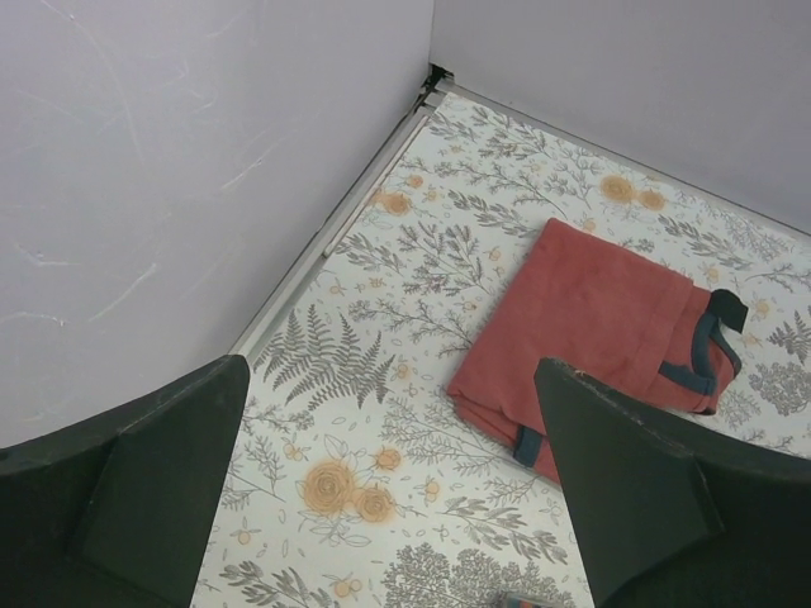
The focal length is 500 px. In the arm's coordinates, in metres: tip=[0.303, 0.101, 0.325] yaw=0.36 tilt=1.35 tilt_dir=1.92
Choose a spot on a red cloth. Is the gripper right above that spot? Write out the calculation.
Red cloth: pixel (589, 304)
Going straight down, the gripper lands at: (368, 494)
Offset right in the picture ~ 0.203 m
Offset up in the picture ~ 0.168 m
Picture right, in the arm's axes = (cos(yaw), sin(yaw)) = (cos(0.36), sin(0.36)) = (0.936, 0.352)
Picture up, in the arm's axes = (-sin(yaw), cos(yaw)) = (-0.352, 0.936)
Move = offset right * picture right + offset up * picture up = 0.203 * (0.936, 0.352) + 0.168 * (-0.352, 0.936) = (0.131, 0.229) m
New position = tip + move = (0.303, 0.101) + (0.131, 0.229) = (0.434, 0.330) m
Length of the move = sqrt(0.131**2 + 0.229**2) = 0.264 m
Lined up (within 0.02 m)? 0.264 >= 0.02, so no
